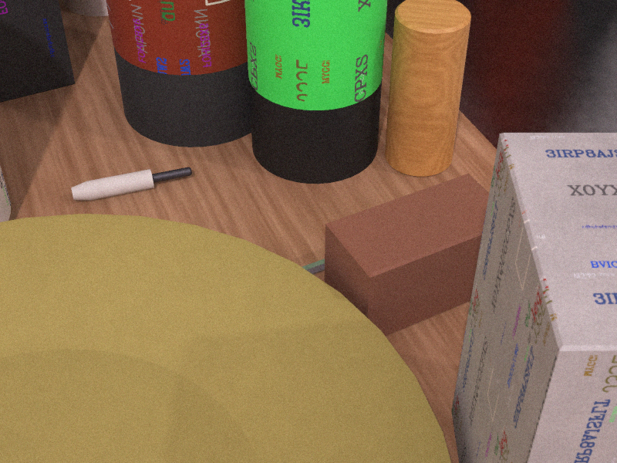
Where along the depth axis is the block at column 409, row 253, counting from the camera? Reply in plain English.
As far as I can tell, the block at column 409, row 253 is 32.3 cm from the camera.
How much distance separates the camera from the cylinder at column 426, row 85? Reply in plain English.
From where the picture was taken, the cylinder at column 426, row 85 is about 38.1 cm away.
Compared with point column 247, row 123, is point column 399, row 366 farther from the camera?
No.
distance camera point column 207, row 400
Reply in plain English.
Along the camera's viewing axis, point column 207, row 400 is 31.6 cm out.
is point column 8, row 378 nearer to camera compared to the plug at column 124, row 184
Yes.
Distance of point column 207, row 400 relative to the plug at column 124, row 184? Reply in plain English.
The vector from the plug at column 124, row 184 to point column 207, row 400 has a length of 12.5 cm.
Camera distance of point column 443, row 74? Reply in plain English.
The depth of point column 443, row 74 is 37.8 cm.
